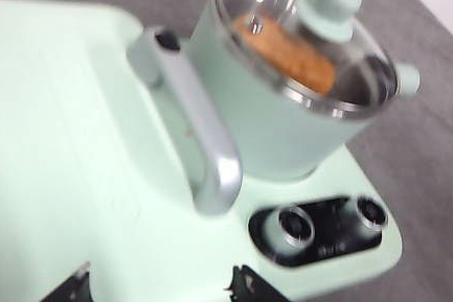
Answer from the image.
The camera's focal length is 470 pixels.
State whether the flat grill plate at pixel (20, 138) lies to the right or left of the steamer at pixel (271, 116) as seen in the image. Left
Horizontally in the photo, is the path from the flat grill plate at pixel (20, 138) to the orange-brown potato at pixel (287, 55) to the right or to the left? Right
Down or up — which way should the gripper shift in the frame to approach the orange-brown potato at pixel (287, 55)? Up
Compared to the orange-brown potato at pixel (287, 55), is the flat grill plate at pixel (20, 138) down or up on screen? Down
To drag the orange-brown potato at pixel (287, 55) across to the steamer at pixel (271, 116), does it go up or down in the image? Down
